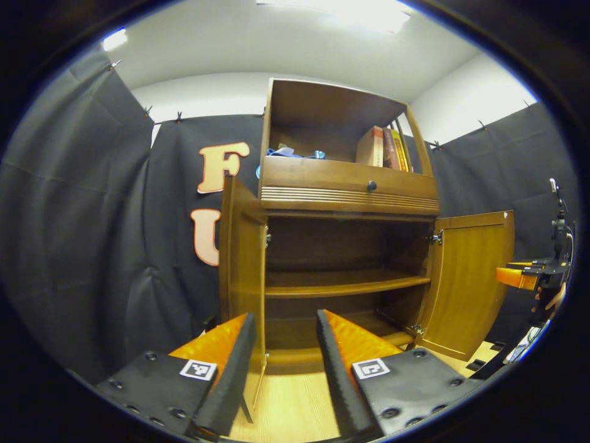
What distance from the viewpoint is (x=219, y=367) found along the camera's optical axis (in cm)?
6.2

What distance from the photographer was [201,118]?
98.9 centimetres

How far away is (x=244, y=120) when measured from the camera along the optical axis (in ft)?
3.405

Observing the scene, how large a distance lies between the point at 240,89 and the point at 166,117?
106.1 centimetres

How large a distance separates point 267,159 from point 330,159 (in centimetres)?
50.2

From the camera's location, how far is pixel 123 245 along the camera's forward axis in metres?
0.605

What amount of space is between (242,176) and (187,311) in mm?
896

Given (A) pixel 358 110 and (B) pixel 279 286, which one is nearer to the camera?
(B) pixel 279 286

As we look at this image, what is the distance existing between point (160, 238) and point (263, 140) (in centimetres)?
74.7

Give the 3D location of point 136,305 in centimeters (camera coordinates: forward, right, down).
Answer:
(58.9, -70.3, 43.1)

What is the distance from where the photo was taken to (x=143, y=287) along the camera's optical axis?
2.179 feet

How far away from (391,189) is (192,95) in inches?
89.00

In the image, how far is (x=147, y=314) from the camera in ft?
2.065

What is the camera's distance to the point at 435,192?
0.516 m

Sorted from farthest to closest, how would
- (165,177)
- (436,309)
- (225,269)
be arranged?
(165,177) → (436,309) → (225,269)

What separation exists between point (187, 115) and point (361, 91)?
1.094m

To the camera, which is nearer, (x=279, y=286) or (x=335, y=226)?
(x=279, y=286)

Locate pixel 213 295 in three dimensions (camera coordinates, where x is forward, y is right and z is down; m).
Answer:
(0.890, -0.417, 0.434)

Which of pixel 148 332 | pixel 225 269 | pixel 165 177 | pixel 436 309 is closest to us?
pixel 225 269

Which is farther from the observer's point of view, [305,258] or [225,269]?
[305,258]

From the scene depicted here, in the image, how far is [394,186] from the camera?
1.628 feet

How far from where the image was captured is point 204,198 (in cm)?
90.9

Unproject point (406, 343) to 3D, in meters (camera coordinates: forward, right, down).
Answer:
(0.486, 0.407, 0.484)
